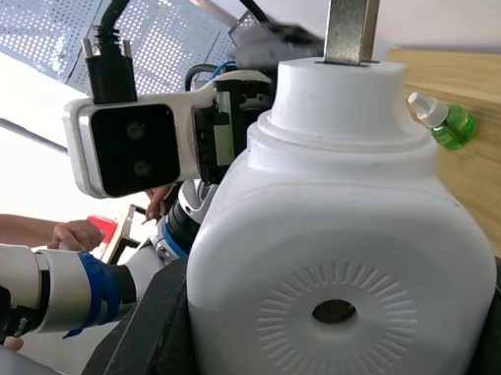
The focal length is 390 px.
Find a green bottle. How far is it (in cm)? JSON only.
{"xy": [452, 124], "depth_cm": 41.9}
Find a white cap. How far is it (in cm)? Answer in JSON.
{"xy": [432, 112], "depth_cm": 41.1}
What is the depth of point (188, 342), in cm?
7.4
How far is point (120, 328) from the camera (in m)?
0.067
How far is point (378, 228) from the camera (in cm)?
6.4
